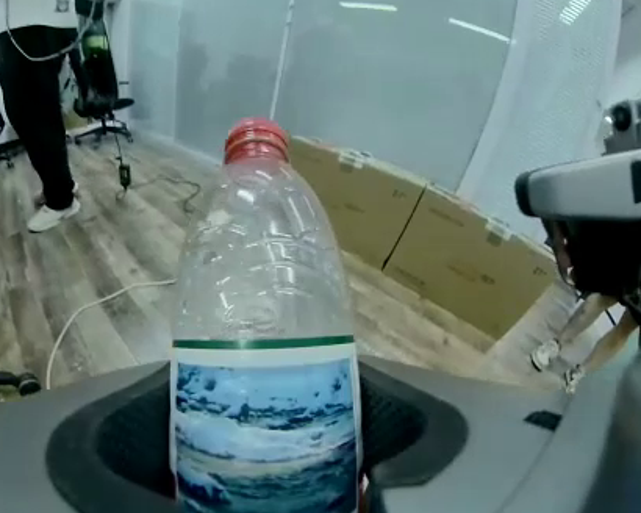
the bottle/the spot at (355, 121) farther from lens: The spot at (355, 121)
